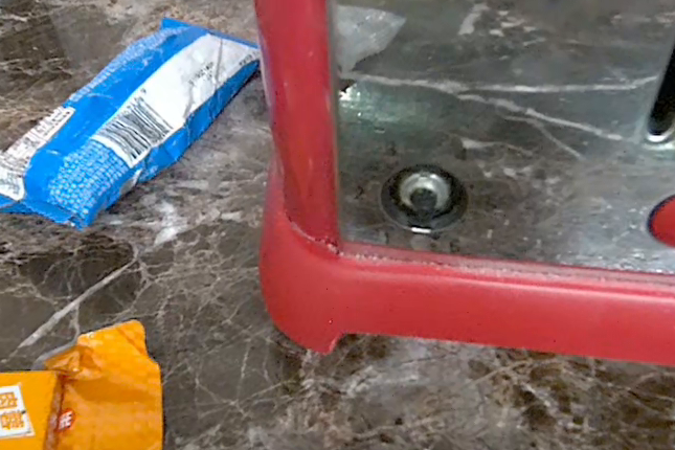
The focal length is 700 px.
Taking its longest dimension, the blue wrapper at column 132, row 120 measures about 108 millimeters.
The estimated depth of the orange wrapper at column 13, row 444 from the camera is 186 millimeters.
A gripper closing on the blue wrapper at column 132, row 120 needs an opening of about 43 millimeters.
